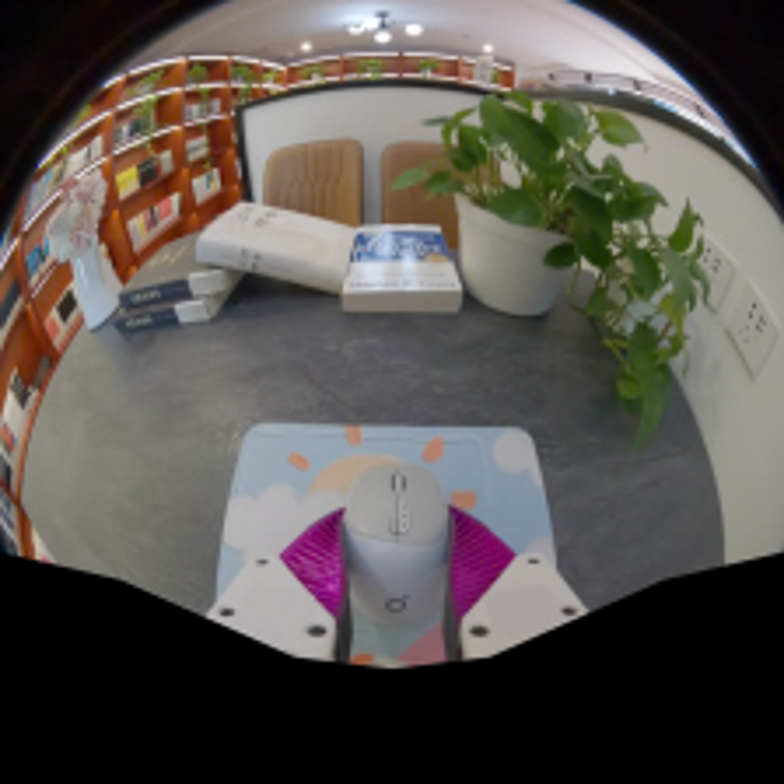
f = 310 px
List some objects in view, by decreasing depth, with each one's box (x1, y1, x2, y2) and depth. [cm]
1. wooden chair: [262, 140, 364, 228], 96.9 cm
2. wooden chair: [382, 140, 458, 248], 80.2 cm
3. thick white book: [340, 224, 462, 312], 36.8 cm
4. thick white book: [196, 203, 357, 294], 35.5 cm
5. gray book: [119, 231, 242, 312], 33.6 cm
6. blue mouse pad: [217, 424, 556, 665], 22.6 cm

